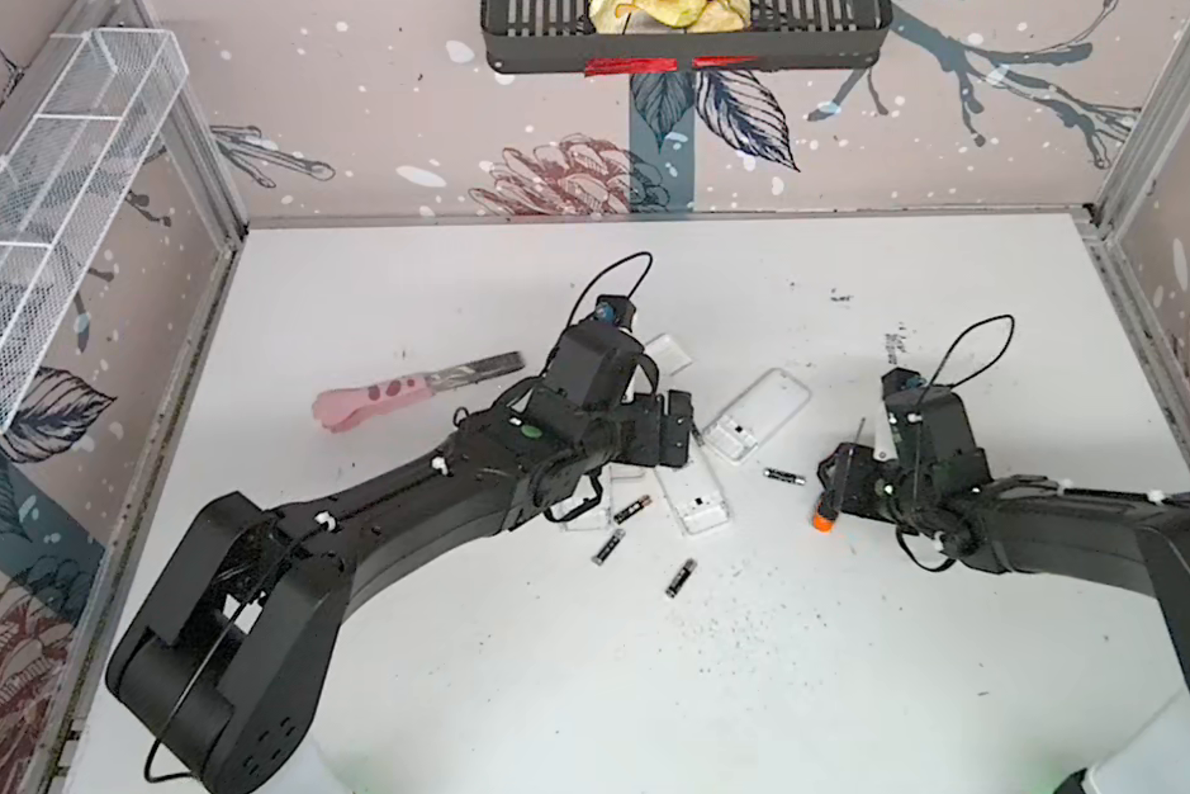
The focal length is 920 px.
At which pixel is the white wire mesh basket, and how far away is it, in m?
(20, 226), 0.800 m
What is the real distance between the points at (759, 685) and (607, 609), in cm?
16.1
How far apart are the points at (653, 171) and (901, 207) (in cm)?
35.3
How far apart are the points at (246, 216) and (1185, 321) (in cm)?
122.0
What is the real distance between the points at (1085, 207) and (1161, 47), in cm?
26.0
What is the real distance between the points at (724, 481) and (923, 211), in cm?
54.3
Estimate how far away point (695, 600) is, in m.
0.900
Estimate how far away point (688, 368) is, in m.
1.074
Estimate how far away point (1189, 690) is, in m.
0.508
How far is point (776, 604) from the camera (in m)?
0.898
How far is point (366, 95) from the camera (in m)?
1.132
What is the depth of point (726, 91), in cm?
114.8
